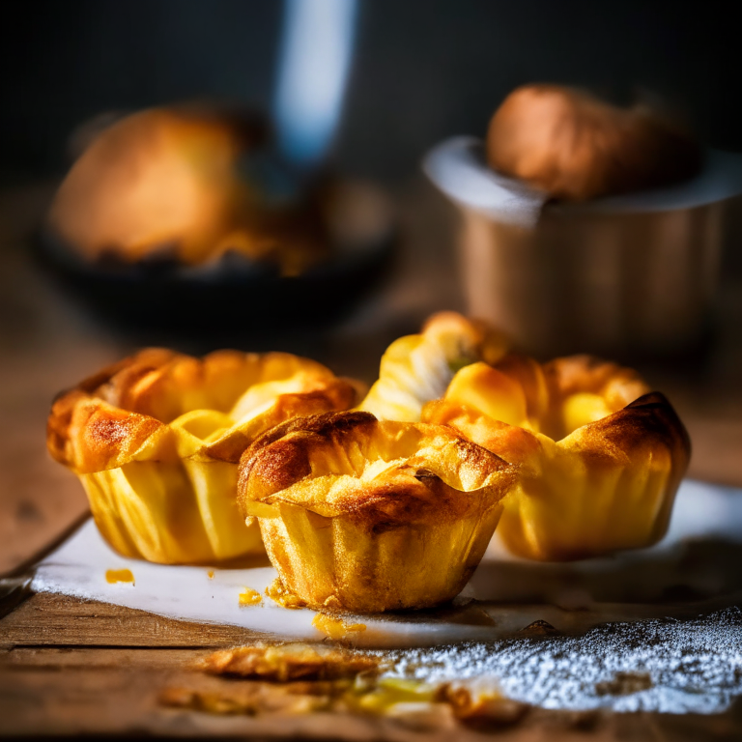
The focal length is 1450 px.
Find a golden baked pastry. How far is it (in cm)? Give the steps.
Pixel: (181, 443)
Edges: (88, 493), (326, 368)
Size in pixels = sqrt((326 - 88)^2 + (493 - 368)^2) = 269 px
True size ≈ 7.9 cm
Distance = focal length * true size / size in pixels = 1450 * 7.9 / 269 = 42.6 cm
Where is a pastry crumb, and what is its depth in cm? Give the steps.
Pixel: (289, 663)
Edges: (202, 663), (378, 663)
Size in pixels = 378 - 202 = 176 px
True size ≈ 4.6 cm
Distance = focal length * true size / size in pixels = 1450 * 4.6 / 176 = 37.9 cm
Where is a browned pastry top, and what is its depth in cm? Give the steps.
Pixel: (371, 470)
Edges: (240, 464), (512, 475)
Size in pixels = sqrt((512 - 240)^2 + (475 - 464)^2) = 272 px
True size ≈ 7.3 cm
Distance = focal length * true size / size in pixels = 1450 * 7.3 / 272 = 38.9 cm
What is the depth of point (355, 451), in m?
0.402
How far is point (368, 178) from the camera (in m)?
0.559
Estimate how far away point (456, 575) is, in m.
0.400
